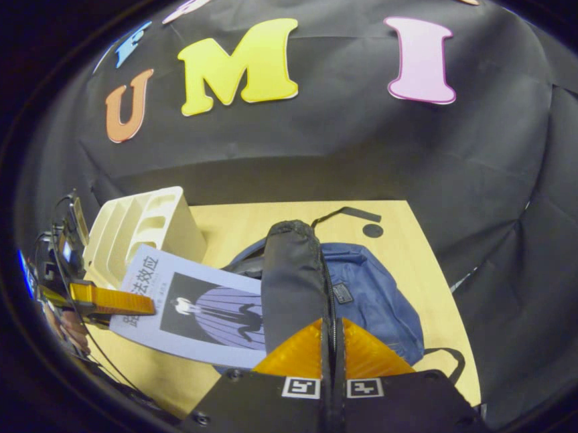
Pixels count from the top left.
Q: Compute the depth of pixel (206, 130) in camera coordinates. Answer in millimetres.
A: roughly 582 millimeters
Q: What's the camera depth reading for pixel (351, 242), in millimetres?
A: roughly 543 millimeters
Q: Pixel (175, 199) is less than 200 millimeters from camera, true? Answer yes or no.
A: no
Q: Can you tell how far pixel (270, 172) is from the camera, in millimetres?
A: roughly 638 millimeters
